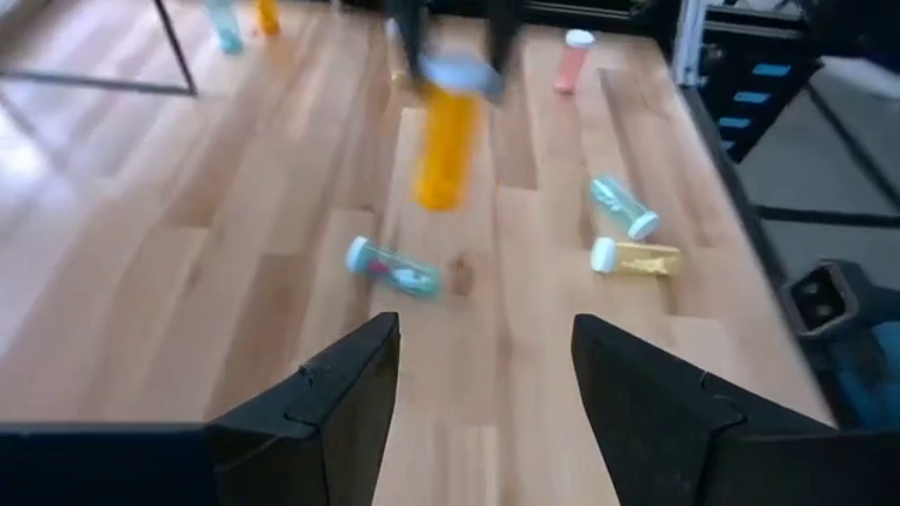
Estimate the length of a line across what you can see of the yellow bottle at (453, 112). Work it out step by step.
Physical size ≈ 7.2 cm
Edge pixels: (447, 209), (458, 57)
Apparent size = √((458 - 447)² + (209 - 57)²) = 152 px
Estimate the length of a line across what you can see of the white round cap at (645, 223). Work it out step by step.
Physical size ≈ 2.7 cm
Edge pixels: (631, 238), (656, 214)
Apparent size = √((656 - 631)² + (238 - 214)²) = 35 px
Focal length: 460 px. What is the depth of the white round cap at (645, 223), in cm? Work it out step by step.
Distance from the camera = focal length × physical size / apparent size = 460 × 2.7 / 35 = 35.5 cm
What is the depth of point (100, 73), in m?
0.447
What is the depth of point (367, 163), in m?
0.406
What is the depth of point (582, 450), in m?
0.276
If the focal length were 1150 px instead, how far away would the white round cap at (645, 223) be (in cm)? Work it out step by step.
Distance from the camera = focal length × physical size / apparent size = 1150 × 2.7 / 35 = 88.7 cm
